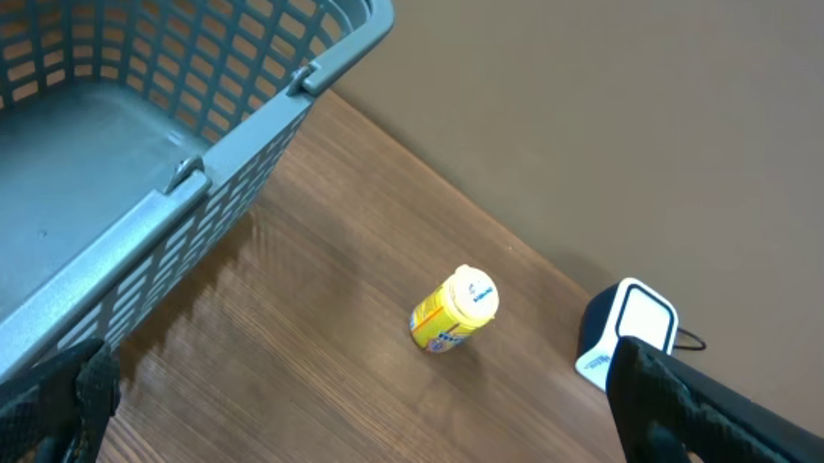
Width across the bottle near column 454, row 313, please. Tell me briefly. Answer: Best guess: 5.5 cm.
nearer the camera? the bottle near column 454, row 313 or the basket near column 331, row 53
Tell me briefly. Answer: The basket sits closer.
